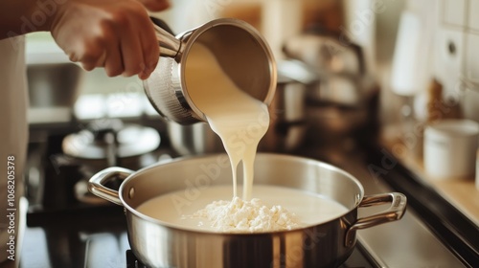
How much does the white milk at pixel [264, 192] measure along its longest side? Physically, the white milk at pixel [264, 192] is about 21.7 cm in length.
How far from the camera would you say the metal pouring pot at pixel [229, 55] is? From the viewpoint of this photo, the metal pouring pot at pixel [229, 55] is 106.1 cm away.
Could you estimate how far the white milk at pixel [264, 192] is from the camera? From where the picture was taken, the white milk at pixel [264, 192] is about 111.7 cm away.
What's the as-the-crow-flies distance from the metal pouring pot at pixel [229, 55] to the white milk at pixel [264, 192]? The segment joining the metal pouring pot at pixel [229, 55] and the white milk at pixel [264, 192] has a length of 16.2 cm.
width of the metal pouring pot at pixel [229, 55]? The true width of the metal pouring pot at pixel [229, 55] is 9.6 cm.
